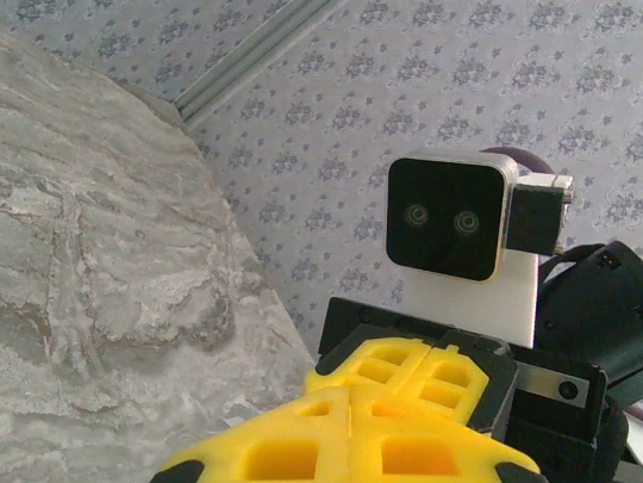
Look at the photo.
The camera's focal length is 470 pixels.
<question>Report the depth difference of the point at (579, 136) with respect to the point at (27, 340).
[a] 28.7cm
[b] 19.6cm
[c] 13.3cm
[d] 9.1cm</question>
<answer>[a] 28.7cm</answer>
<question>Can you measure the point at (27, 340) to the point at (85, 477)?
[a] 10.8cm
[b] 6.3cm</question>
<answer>[a] 10.8cm</answer>
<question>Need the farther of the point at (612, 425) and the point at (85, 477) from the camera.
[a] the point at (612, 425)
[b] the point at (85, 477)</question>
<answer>[b] the point at (85, 477)</answer>
